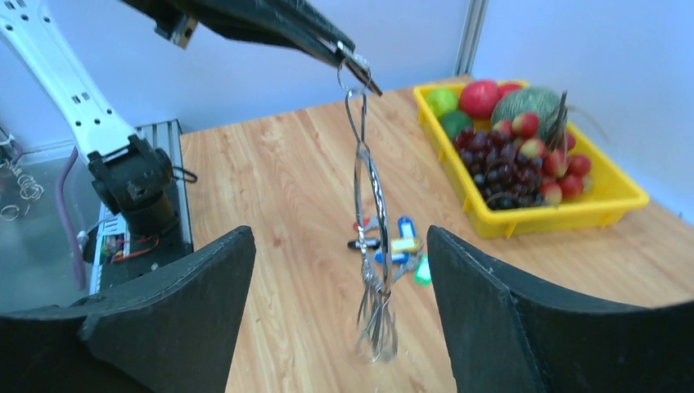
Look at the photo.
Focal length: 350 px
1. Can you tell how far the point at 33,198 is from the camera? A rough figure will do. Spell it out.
five hundred sixty-six millimetres
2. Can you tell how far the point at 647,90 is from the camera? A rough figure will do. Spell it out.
five hundred sixty millimetres
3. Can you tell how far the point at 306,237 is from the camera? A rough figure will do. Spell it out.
five hundred fifteen millimetres
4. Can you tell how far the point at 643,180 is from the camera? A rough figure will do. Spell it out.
five hundred ninety-seven millimetres
